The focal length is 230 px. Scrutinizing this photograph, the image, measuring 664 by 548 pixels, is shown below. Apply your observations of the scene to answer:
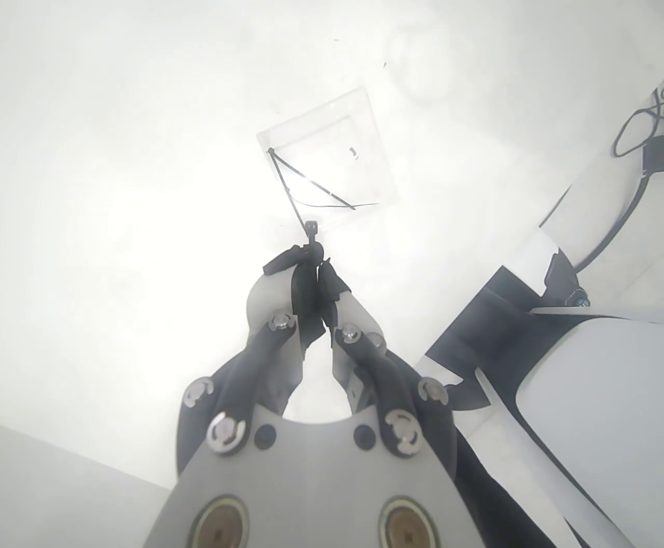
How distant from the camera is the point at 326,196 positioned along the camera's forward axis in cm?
23.5

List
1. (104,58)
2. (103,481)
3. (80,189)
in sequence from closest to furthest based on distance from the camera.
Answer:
(104,58)
(80,189)
(103,481)

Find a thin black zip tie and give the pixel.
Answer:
(280, 176)

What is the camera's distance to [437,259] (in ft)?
0.846

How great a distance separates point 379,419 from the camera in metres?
0.063

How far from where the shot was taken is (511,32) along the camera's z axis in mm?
210

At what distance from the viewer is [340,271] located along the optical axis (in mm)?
255

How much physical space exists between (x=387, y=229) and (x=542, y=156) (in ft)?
0.566

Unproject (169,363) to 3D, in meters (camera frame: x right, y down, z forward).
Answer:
(-0.176, 0.108, 0.272)

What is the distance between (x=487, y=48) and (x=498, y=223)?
0.534 feet

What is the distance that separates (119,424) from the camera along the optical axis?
0.954 feet

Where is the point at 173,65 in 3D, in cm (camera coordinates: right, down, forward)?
(-12.8, -18.1, 20.2)

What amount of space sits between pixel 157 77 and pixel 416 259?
30.0 cm

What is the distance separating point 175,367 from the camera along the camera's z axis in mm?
274

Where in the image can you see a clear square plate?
(358, 124)

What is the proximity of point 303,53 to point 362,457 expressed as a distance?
282 millimetres

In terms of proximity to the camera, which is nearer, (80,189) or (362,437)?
(362,437)

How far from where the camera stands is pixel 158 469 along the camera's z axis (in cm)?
31.3

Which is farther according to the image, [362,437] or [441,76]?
[441,76]
